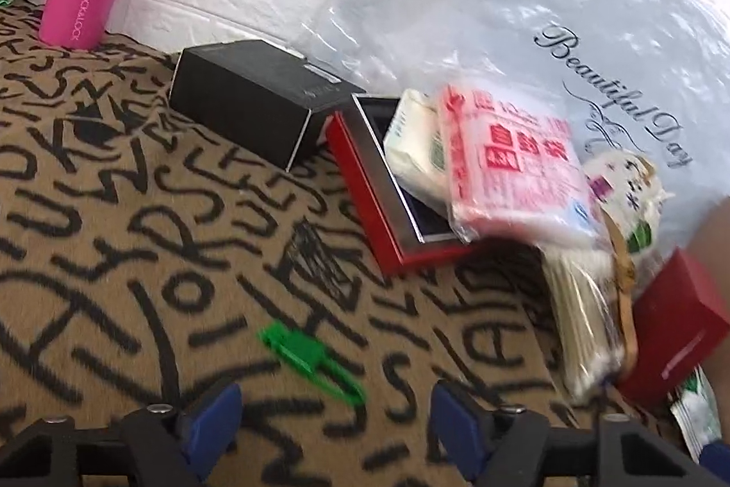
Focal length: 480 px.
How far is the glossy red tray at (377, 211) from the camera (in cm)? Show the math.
Physical size ~ 10.2 cm
Opposite edges: (356, 97), (434, 266)
Size in the image = sqrt((434 - 356)**2 + (266 - 97)**2) = 186 px
Depth = focal length * physical size / size in the image = 480 * 10.2 / 186 = 26.3 cm
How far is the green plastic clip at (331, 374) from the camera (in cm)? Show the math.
Physical size ~ 4.8 cm
Opposite edges: (268, 325), (366, 401)
Size in the image = sqrt((366 - 268)**2 + (401 - 325)**2) = 124 px
Depth = focal length * physical size / size in the image = 480 * 4.8 / 124 = 18.6 cm
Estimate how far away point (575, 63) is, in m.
0.307
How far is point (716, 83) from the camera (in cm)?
27.1
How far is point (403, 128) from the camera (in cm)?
24.9
